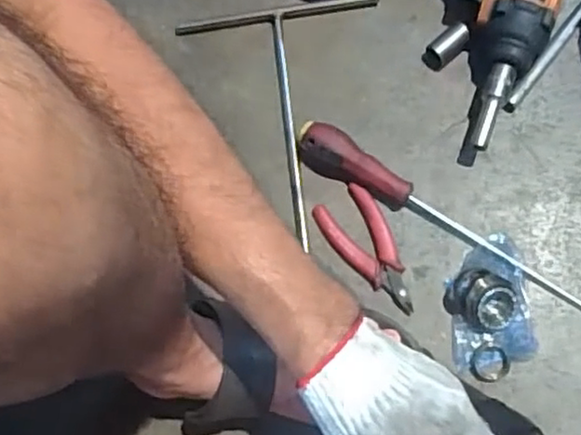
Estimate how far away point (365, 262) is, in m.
0.587
